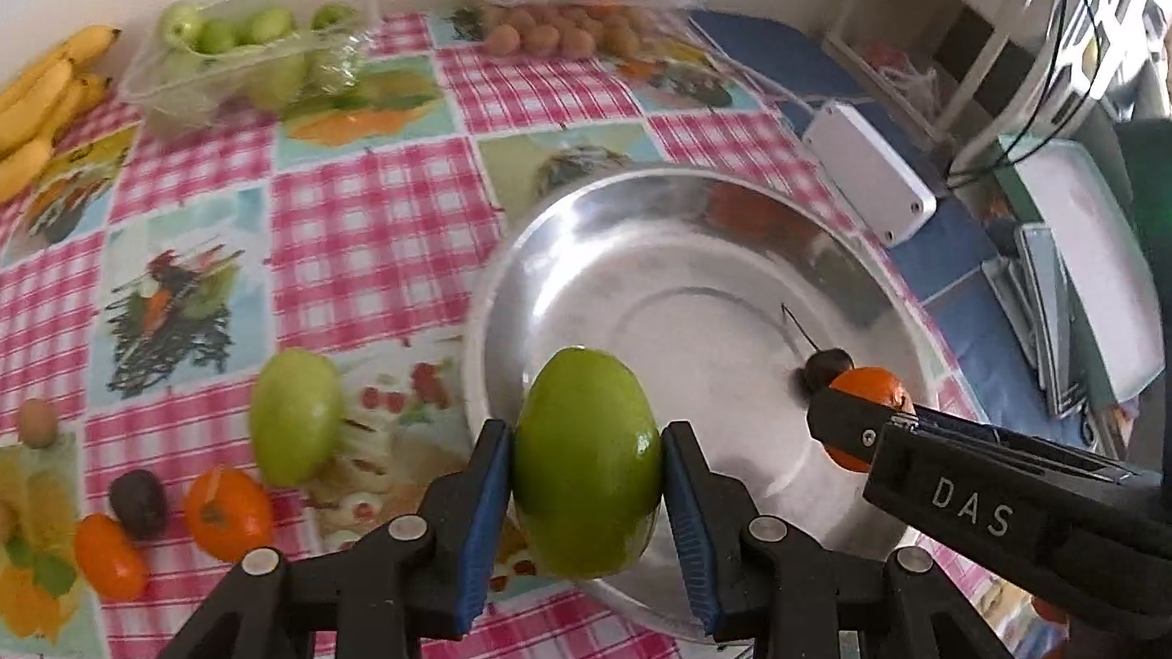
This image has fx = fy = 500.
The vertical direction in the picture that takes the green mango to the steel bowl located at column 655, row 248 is up.
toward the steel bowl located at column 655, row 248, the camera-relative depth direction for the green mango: farther
